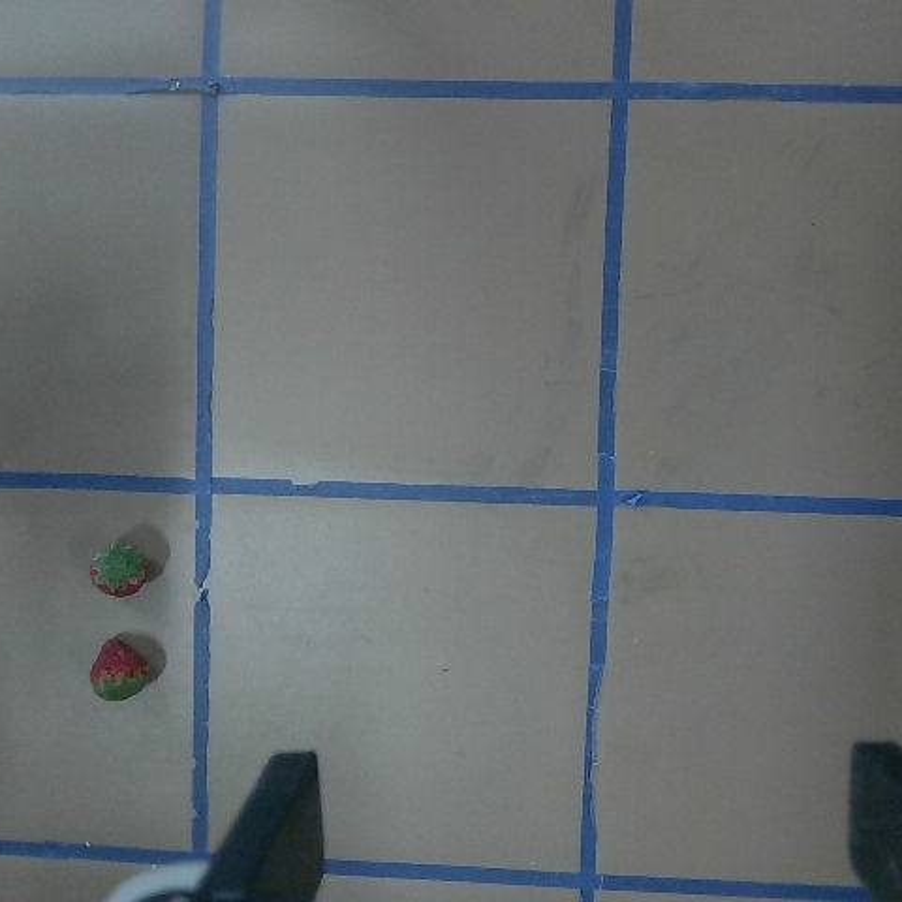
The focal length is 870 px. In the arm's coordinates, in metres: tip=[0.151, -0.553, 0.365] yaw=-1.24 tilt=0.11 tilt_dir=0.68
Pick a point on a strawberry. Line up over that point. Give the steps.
Strawberry: pixel (121, 671)
Spot straight below the gripper: (564, 548)
Gap right in the image ≈ -0.265 m
Gap up in the image ≈ -0.067 m
Image right, in the arm's axes = (cos(yaw), sin(yaw)) = (cos(-1.24), sin(-1.24)) = (0.325, -0.946)
Image up, in the arm's axes = (-sin(yaw), cos(yaw)) = (0.946, 0.325)
Move = gap right × image right + gap up × image up = -0.265 × (0.325, -0.946) + (-0.067) × (0.946, 0.325) = (-0.150, 0.229) m
Target = tip + move = (0.151, -0.553) + (-0.150, 0.229) = (0.001, -0.324) m
Length of the move = √((-0.150)² + 0.229²) = 0.274 m
Lined up to begin with (within 0.02 m)? 0.274 ≥ 0.02, so no
